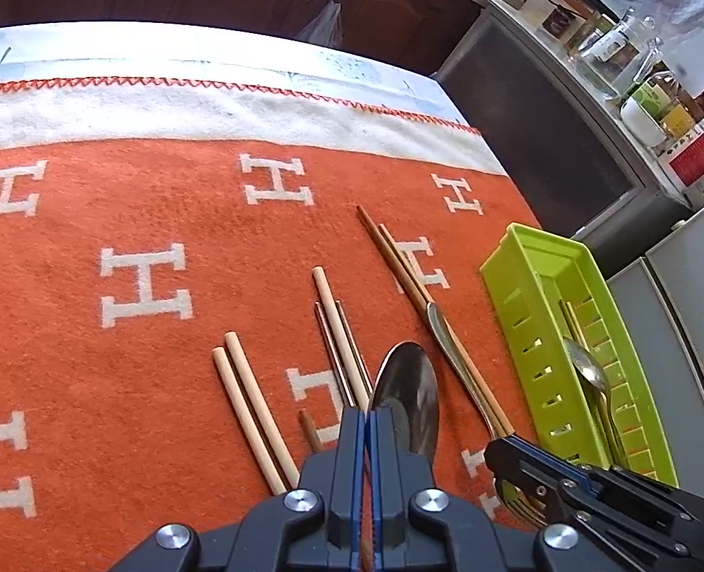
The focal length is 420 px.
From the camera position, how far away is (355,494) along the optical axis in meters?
0.081

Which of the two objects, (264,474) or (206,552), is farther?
(264,474)

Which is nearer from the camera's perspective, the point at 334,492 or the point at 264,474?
the point at 334,492

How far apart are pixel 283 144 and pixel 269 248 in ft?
0.323

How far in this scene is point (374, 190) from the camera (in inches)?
12.09

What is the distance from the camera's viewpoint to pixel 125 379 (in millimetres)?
161

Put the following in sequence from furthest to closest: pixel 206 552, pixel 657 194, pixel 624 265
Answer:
pixel 624 265 > pixel 657 194 > pixel 206 552

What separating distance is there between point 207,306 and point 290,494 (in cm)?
13.7

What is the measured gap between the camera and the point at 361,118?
14.09 inches

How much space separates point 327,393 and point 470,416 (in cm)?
9.4

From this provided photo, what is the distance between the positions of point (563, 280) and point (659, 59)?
78.5 cm

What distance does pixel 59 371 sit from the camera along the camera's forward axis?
0.147 m

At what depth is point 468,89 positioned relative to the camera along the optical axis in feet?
2.955

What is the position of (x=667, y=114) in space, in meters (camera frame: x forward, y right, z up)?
(0.689, 0.717, 0.406)

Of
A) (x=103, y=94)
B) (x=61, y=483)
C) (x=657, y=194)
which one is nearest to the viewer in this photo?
(x=61, y=483)

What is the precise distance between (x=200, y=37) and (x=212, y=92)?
0.348 ft

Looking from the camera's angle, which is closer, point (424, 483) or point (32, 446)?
point (424, 483)

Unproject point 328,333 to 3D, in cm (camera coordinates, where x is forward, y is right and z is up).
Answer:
(22.1, -1.3, -2.5)

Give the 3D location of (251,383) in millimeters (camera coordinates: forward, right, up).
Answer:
(184, -47, -45)

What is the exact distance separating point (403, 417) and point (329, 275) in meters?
0.133

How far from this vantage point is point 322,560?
0.216ft

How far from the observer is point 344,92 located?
1.238 feet

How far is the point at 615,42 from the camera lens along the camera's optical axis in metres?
0.599
